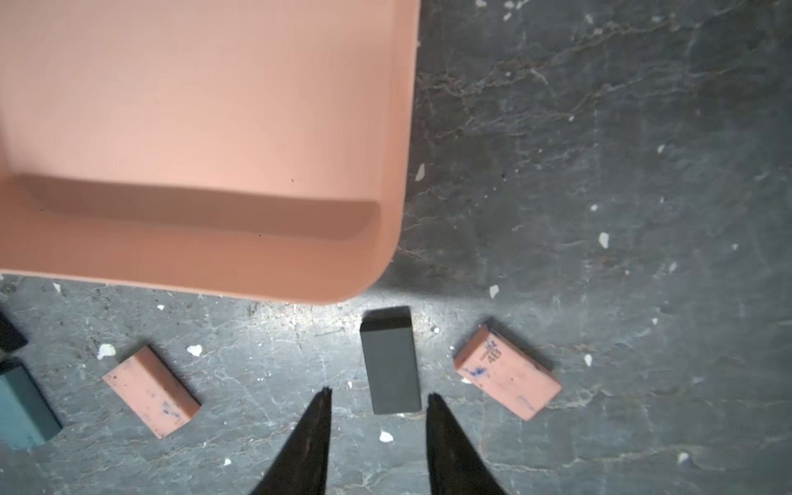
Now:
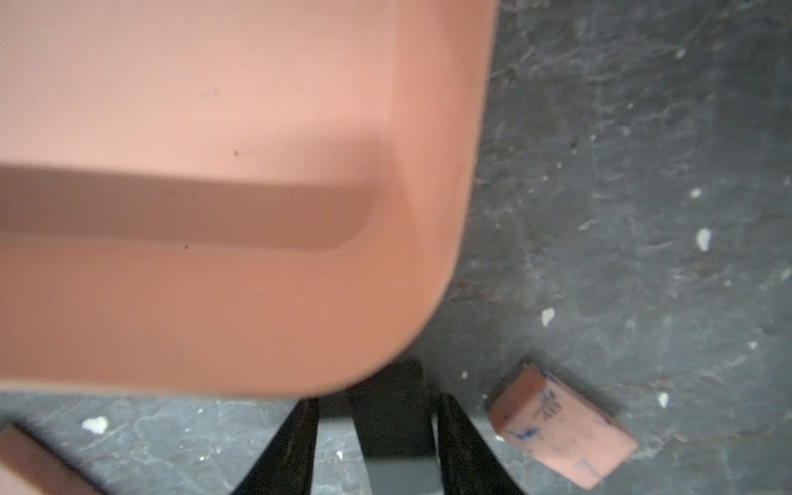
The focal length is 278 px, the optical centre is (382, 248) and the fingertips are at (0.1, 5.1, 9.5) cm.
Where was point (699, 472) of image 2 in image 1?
[626, 422]
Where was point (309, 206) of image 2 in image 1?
[335, 212]
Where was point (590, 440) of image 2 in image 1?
[524, 380]
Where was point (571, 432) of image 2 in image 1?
[510, 373]
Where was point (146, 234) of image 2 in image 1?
[236, 227]
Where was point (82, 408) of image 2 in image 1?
[188, 337]
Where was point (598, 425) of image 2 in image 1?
[529, 369]
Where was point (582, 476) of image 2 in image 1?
[521, 409]
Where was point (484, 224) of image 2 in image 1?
[446, 226]
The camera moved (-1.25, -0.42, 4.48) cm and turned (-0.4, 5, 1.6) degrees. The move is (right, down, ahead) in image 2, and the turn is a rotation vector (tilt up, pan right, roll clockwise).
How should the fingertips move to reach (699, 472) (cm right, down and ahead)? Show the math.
In image 1: (626, 422)
Lens distortion: small
Without the rotation = (626, 422) rotated by (0.4, -5, -1.6) degrees = (589, 402)
Parallax in x = 589 − 699 = -110 px
Pixels from centre = 589 − 382 = 207 px
Depth = (focal length × move right − pixels from centre × move ahead) ÷ parallax = (278 × (-1.25) − 207 × 4.48) ÷ (-110) = (-347.5 − 927.36) ÷ (-110) = -1274.86 ÷ (-110) = 11.6 cm
Right of the camera ≈ 13.3 cm
Down from the camera ≈ 8.7 cm
Offset = (right, down, depth) − fingertips = (13.3, 8.7, 11.6) − (0.1, 5.1, 9.5) = (13.2, 3.6, 2.1) cm
Between the fingers? no
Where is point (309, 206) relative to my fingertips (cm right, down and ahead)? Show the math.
In image 1: (335, 212)
Lens distortion: small
Without the rotation = (335, 212) rotated by (0.4, -5, -1.6) degrees = (309, 211)
Parallax in y = 211 − 206 = 5 px, too small to triangulate
Depth by eye ≈ 7.7 cm
Right of the camera = (x − centre x) × depth ÷ focal length = (309 − 382) × 7.7 ÷ 278 = -2.0 cm
Down from the camera = (y − centre y) × depth ÷ focal length = (206 − 248) × 7.7 ÷ 278 = -1.2 cm
Offset = (right, down, depth) − fingertips = (-2.0, -1.2, 7.7) − (0.1, 5.1, 9.5) = (-2.1, -6.3, -1.8) cm
Between the fingers? no
